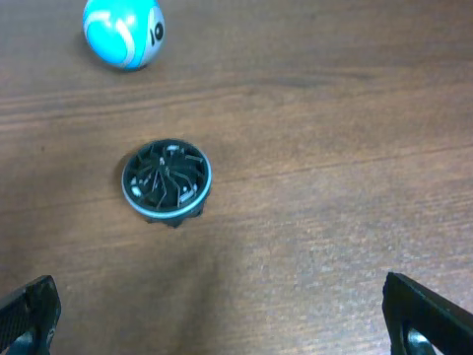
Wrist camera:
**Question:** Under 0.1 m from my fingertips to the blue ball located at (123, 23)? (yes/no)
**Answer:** No

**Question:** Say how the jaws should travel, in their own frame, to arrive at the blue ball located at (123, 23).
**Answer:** 0.062 m left, 0.076 m up, 0.170 m forward

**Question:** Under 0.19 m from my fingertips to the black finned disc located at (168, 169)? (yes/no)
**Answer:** Yes

